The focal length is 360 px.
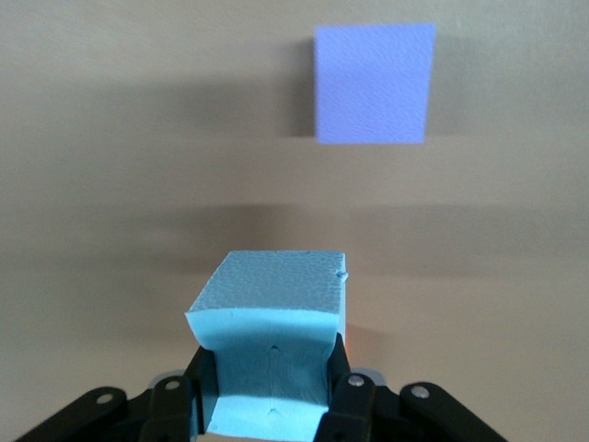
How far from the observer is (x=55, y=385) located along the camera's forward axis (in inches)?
16.14

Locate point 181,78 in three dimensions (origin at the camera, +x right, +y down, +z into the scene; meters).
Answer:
(-0.082, -0.103, 0.253)

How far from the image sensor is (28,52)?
0.256 metres

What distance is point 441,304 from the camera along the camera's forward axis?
0.312 meters

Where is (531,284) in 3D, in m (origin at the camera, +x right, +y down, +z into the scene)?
(0.196, 0.052, 0.295)

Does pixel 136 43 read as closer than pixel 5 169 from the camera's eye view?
Yes

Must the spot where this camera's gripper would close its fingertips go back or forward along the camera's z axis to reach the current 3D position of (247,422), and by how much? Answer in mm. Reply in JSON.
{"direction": "back", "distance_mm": 29}

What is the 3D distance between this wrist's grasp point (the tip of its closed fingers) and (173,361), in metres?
0.257

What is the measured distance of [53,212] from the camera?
311 mm

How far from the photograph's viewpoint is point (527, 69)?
229 millimetres

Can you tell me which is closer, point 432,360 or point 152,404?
point 152,404

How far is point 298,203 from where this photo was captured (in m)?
0.285

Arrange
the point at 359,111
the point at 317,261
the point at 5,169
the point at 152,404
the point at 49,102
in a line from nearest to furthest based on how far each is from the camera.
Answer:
the point at 152,404, the point at 317,261, the point at 359,111, the point at 49,102, the point at 5,169

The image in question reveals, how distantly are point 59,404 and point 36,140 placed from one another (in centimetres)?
32.8

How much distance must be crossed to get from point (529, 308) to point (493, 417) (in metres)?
0.140

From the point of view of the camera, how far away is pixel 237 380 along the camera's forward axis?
0.134 meters

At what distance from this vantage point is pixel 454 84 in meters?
0.237

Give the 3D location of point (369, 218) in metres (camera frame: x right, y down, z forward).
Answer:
(0.058, -0.003, 0.284)

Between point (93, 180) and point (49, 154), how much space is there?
3.9cm

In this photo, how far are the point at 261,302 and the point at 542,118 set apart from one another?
23.4cm

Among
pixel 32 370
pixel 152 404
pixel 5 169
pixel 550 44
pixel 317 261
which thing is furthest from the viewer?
pixel 32 370

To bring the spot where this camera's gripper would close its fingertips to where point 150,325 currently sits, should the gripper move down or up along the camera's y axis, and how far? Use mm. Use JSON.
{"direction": "down", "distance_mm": 44}

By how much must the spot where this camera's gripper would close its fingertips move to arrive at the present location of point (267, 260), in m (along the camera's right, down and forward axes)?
(-0.003, -0.042, 0.004)

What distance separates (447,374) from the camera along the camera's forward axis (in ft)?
1.133

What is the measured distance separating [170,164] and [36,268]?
18.5cm

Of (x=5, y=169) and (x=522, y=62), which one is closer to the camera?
(x=522, y=62)

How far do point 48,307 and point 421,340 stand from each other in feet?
1.221
